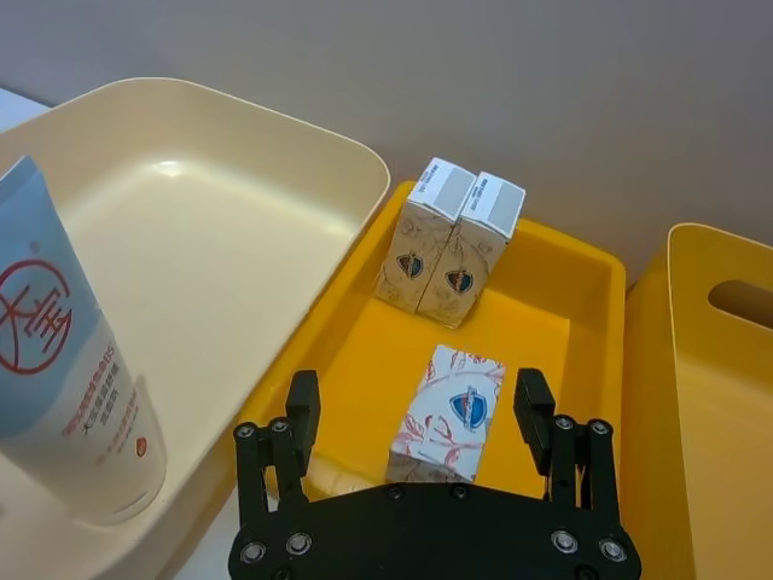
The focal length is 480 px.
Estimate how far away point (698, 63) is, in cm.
26.8
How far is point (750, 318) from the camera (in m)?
0.353
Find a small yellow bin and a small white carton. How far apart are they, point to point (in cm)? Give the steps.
Small yellow bin: pixel (720, 375), depth ≈ 37.7 cm
Small white carton: pixel (430, 210), depth ≈ 29.9 cm
Gap across the image ≈ 26.8 cm
Depth gap = 37.7 − 29.9 = 7.8 cm
Distance = √(gap across the image² + depth gap²) = √(26.8² + 7.8²) = 27.9 cm
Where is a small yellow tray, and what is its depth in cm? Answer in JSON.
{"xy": [548, 311], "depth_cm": 39.3}
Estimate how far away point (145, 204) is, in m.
0.403
